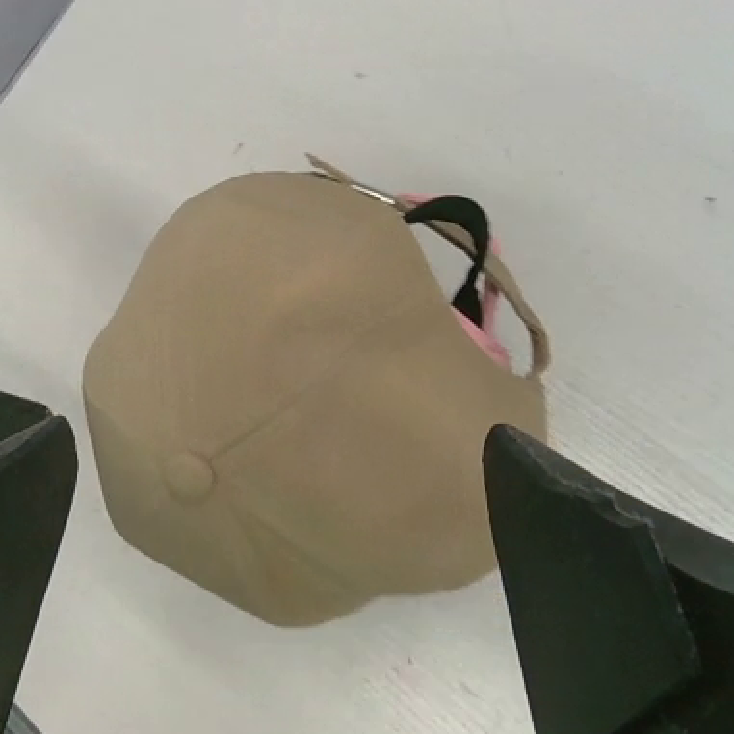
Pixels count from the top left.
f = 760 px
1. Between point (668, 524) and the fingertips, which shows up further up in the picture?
The fingertips
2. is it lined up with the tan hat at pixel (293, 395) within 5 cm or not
No
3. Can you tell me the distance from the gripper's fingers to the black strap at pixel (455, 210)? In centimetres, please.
16.8
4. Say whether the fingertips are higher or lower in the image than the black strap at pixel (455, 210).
Lower
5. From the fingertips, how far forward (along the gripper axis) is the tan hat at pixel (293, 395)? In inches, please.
2.5
